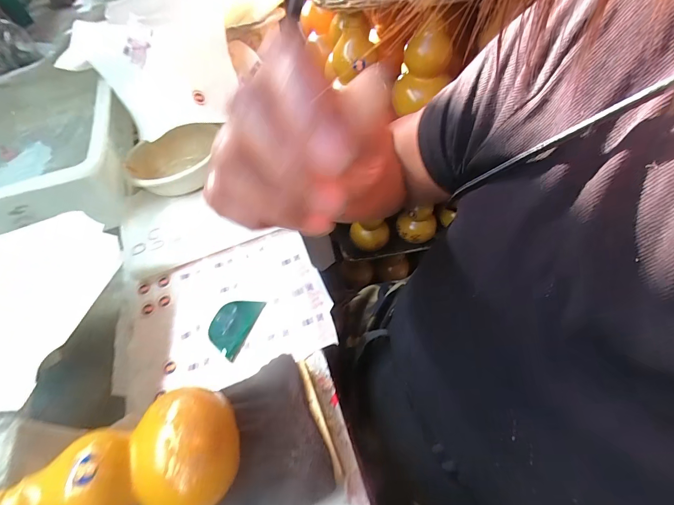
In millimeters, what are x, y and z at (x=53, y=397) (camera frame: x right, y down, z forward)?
(-358, 184, 409)

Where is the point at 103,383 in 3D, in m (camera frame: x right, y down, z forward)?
(-0.320, 0.180, 0.444)

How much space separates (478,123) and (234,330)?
14.72 inches

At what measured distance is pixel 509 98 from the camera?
0.671ft

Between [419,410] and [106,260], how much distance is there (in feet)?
1.375

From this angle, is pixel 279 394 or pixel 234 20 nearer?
pixel 279 394

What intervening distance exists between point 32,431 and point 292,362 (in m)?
0.227

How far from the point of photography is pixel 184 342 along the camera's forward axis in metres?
0.455

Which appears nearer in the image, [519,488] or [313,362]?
[519,488]

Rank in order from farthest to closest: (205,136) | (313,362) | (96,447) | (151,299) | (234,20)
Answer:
(234,20) > (205,136) > (151,299) > (313,362) > (96,447)

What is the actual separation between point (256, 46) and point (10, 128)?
531mm

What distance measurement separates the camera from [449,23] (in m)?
0.434

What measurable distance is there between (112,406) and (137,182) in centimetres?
35.5

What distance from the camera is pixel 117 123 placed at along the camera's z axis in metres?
0.685

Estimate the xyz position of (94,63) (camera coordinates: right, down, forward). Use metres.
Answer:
(-0.451, -0.350, 0.607)

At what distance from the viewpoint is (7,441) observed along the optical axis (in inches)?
9.83

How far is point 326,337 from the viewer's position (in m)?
0.427

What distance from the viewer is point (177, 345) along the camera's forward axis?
455 millimetres

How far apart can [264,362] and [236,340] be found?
4.9cm

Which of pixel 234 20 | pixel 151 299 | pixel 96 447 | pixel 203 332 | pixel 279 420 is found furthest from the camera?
pixel 234 20

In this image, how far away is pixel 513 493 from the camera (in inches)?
8.96

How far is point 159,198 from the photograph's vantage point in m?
0.605

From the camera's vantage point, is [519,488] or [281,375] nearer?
[519,488]
